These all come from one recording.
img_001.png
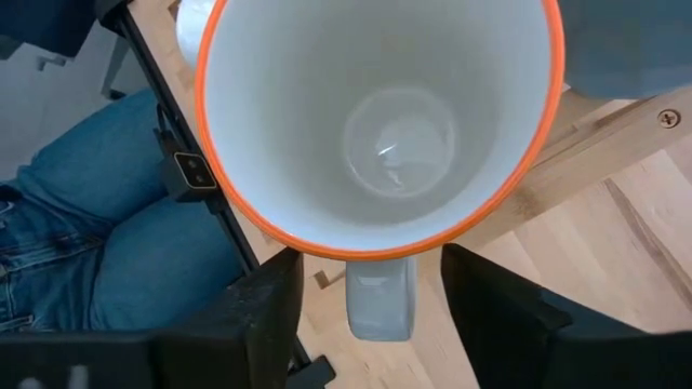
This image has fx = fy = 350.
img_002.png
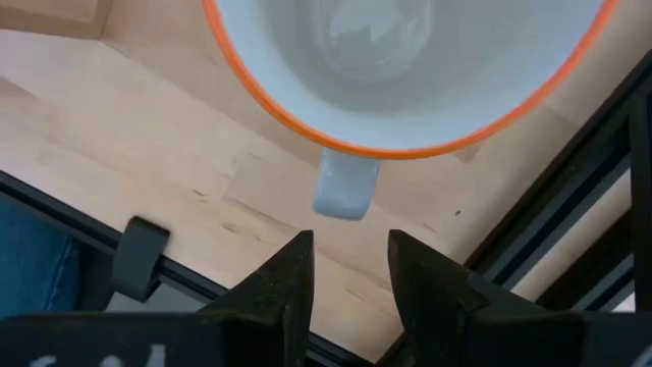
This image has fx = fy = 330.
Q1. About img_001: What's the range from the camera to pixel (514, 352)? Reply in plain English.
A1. Pixel (514, 352) sits 6.9 cm from the camera.

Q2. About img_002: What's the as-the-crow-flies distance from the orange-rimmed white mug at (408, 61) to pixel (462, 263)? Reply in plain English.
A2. distance from the orange-rimmed white mug at (408, 61) to pixel (462, 263) is roughly 12.6 cm

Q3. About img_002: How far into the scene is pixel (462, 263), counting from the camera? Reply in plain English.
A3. Looking through the camera, pixel (462, 263) is about 20.4 cm away.

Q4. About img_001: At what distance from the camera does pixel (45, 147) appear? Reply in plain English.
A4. Pixel (45, 147) has a depth from the camera of 56.6 cm.

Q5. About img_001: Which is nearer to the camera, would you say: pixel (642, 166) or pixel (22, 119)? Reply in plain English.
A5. Between pixel (22, 119) and pixel (642, 166), the nearer to the camera turns out to be pixel (642, 166).

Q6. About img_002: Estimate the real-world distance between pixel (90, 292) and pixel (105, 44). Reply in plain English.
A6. Straight-line distance, pixel (90, 292) to pixel (105, 44): 41.1 cm.

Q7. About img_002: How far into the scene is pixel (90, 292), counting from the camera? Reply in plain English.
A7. Seen from the camera, pixel (90, 292) lies at a depth of 45.0 cm.

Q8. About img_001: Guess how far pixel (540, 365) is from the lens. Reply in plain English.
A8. Pixel (540, 365) has a depth from the camera of 6.2 cm.

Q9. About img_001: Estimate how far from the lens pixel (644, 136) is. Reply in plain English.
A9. Pixel (644, 136) appears at a camera distance of 15.9 cm.

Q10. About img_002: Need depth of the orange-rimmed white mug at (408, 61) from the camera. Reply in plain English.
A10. The orange-rimmed white mug at (408, 61) appears at a camera distance of 16.5 cm.

